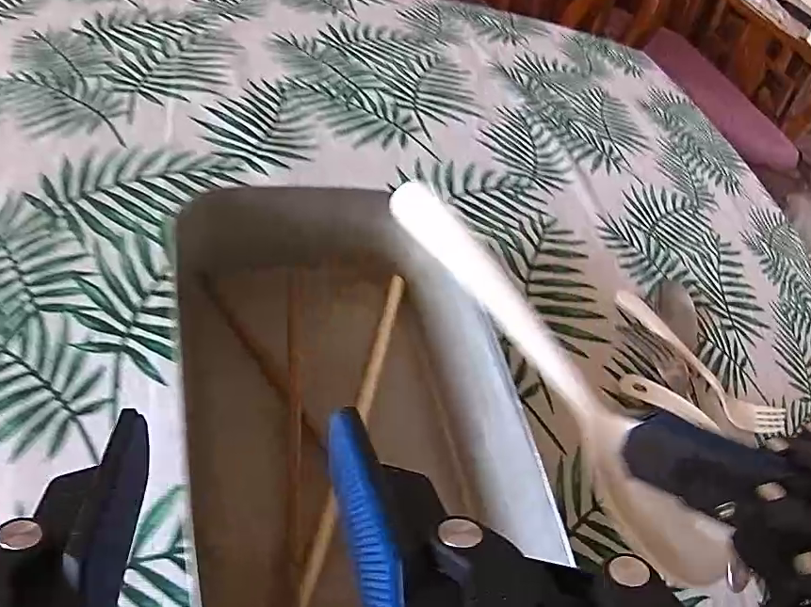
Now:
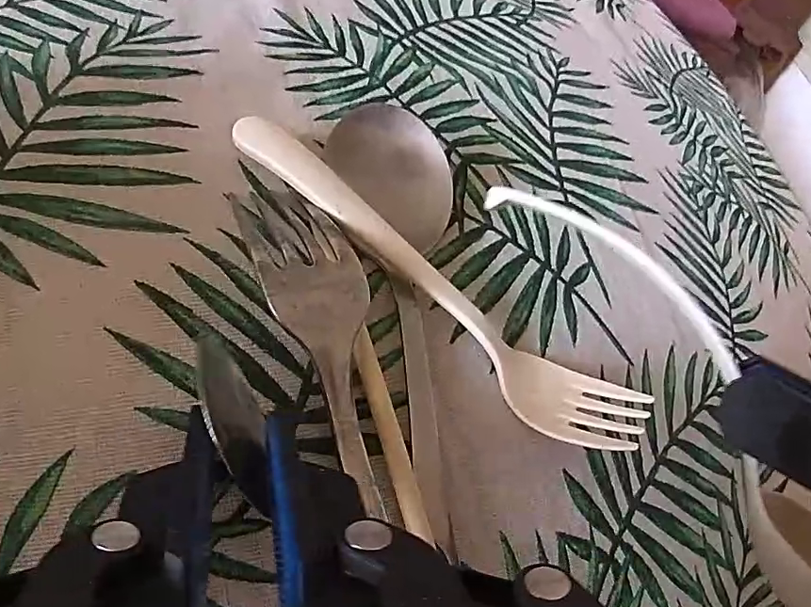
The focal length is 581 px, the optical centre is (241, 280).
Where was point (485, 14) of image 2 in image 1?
[679, 208]
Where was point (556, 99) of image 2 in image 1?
[720, 264]
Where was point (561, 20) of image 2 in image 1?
[711, 205]
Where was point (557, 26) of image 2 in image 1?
[710, 211]
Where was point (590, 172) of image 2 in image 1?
[740, 308]
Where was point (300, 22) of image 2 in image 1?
[608, 222]
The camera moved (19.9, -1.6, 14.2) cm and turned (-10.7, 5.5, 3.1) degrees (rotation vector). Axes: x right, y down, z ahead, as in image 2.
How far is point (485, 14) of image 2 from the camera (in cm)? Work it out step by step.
In image 1: (679, 208)
Lens distortion: too large to triangulate
Depth ≈ 25.6 cm
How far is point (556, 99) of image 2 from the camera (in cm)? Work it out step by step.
In image 1: (720, 264)
Lens distortion: too large to triangulate
Depth ≈ 22.8 cm
